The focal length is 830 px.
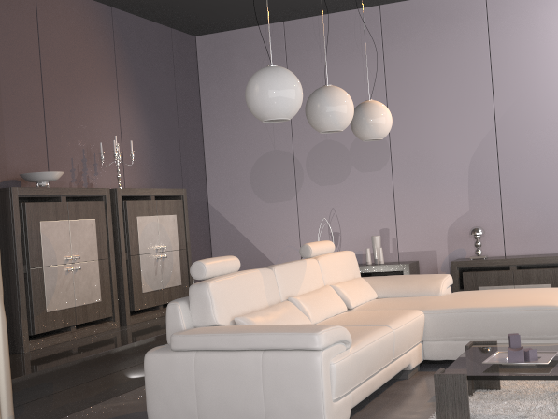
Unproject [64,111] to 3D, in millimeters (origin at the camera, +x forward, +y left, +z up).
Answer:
(6624, 1689, 771)

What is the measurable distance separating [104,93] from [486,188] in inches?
138

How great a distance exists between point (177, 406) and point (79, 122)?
3472 millimetres

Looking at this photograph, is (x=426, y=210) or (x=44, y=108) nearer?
(x=44, y=108)

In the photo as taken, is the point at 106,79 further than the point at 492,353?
Yes

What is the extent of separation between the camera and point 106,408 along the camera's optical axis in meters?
4.94

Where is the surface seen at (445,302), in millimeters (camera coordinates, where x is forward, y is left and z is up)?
(5399, -1094, -612)

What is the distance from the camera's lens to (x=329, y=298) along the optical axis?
207 inches

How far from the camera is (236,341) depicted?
3.81m

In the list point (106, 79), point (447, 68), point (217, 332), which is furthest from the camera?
point (447, 68)

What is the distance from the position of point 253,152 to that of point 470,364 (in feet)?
15.8

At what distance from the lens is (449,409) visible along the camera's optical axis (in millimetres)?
3722

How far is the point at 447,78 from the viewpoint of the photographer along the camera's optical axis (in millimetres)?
7627

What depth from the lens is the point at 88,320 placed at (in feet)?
19.8

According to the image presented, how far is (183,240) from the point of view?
7342 mm

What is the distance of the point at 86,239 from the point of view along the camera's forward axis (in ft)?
19.9

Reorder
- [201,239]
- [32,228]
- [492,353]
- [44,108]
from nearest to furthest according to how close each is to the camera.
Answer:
[492,353], [32,228], [44,108], [201,239]

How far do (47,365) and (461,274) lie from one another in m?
3.89

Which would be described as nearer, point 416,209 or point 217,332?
point 217,332

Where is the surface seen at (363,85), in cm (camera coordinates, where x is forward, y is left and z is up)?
(796, -81, 119)

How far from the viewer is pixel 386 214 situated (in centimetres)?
789

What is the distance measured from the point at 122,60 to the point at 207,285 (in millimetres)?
3798

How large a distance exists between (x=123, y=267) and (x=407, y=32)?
11.3 ft
